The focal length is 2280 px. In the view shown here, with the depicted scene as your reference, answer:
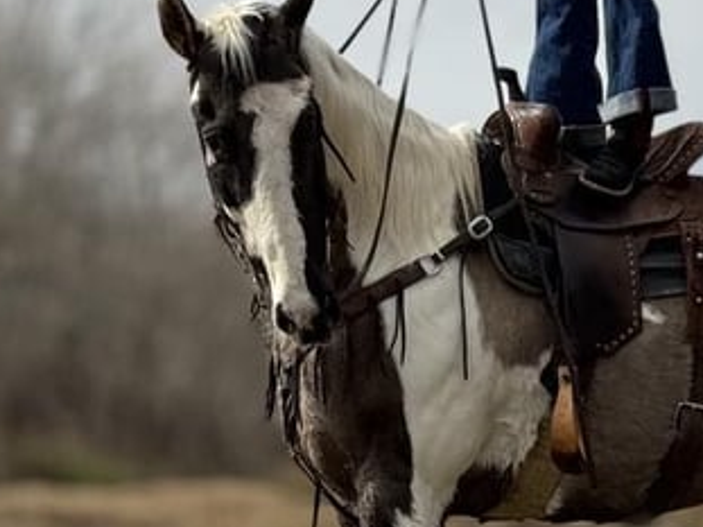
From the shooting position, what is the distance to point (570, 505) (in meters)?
8.04

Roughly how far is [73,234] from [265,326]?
5358 cm

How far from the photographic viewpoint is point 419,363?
7706 mm

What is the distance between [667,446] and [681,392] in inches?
7.7

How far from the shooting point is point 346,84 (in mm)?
7858

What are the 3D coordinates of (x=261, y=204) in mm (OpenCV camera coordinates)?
(-296, -193, 7494)

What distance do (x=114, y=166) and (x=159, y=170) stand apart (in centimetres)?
147

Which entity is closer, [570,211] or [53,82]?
[570,211]

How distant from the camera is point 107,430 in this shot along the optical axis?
60.5m

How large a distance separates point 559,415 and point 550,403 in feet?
0.40

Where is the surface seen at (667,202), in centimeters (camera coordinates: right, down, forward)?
(114, -22, 818)

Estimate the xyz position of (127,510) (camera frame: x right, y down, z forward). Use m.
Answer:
(-4.52, 4.98, 46.25)

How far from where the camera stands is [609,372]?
7936 mm

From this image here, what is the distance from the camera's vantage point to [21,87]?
6178 centimetres

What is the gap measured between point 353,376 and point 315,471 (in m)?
0.49

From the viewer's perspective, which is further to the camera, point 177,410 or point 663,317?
point 177,410

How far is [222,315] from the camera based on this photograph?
6478 cm

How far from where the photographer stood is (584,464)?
7841 millimetres

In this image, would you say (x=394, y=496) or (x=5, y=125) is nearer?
(x=394, y=496)

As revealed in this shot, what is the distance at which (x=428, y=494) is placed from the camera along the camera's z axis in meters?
7.70

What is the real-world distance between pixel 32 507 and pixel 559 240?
124ft
